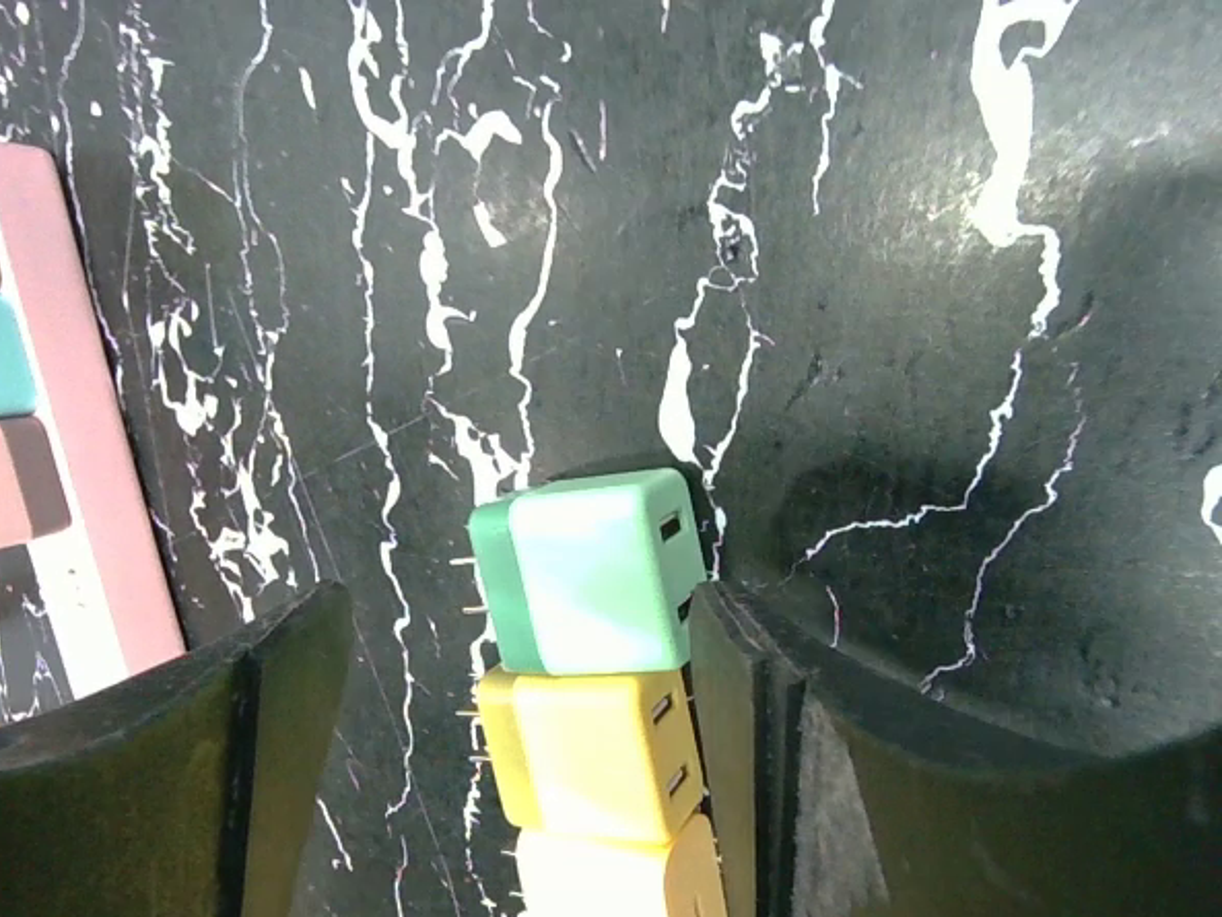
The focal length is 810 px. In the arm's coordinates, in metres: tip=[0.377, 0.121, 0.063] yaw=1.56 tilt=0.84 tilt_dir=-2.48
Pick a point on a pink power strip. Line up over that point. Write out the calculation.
Pink power strip: pixel (102, 582)
Spot straight below the gripper: (586, 560)
Offset right in the picture ≈ -0.200 m
Offset up in the picture ≈ -0.046 m
Picture right, in the arm's axes = (cos(yaw), sin(yaw)) = (cos(1.56), sin(1.56)) = (0.011, 1.000)
Picture up, in the arm's axes = (-sin(yaw), cos(yaw)) = (-1.000, 0.011)
Move = offset right · picture right + offset up · picture up = -0.200 · (0.011, 1.000) + (-0.046) · (-1.000, 0.011) = (0.044, -0.201) m
Goal = tip + move = (0.377, 0.121) + (0.044, -0.201) = (0.421, -0.080) m
Distance to move = √(0.044² + (-0.201)²) = 0.206 m
Lined up to begin with (within 0.02 m)? 0.206 ≥ 0.02, so no
